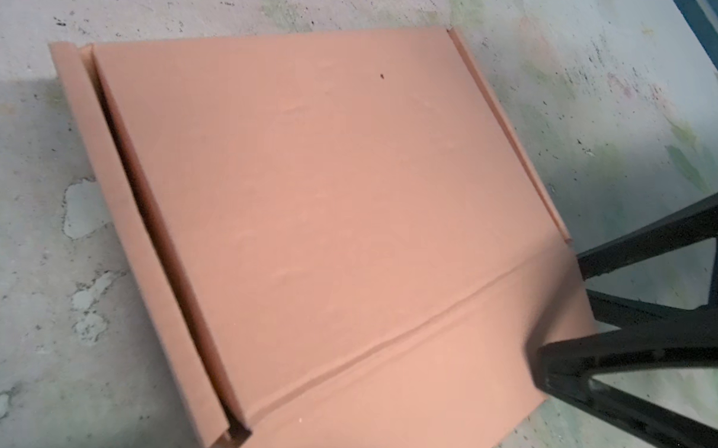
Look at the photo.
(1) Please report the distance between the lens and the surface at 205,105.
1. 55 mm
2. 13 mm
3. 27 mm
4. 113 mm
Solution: 4. 113 mm
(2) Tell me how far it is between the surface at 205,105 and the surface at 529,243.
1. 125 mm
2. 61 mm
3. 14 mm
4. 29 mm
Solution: 1. 125 mm
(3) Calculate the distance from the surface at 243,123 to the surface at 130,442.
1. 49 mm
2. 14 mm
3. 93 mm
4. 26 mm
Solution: 3. 93 mm
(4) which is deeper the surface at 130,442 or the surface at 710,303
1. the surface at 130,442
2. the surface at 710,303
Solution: 2. the surface at 710,303
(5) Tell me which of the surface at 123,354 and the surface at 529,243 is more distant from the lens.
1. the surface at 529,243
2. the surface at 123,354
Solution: 1. the surface at 529,243
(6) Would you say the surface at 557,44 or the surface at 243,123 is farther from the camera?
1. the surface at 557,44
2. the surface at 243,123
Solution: 1. the surface at 557,44
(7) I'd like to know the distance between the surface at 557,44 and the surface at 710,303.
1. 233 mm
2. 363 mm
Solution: 1. 233 mm
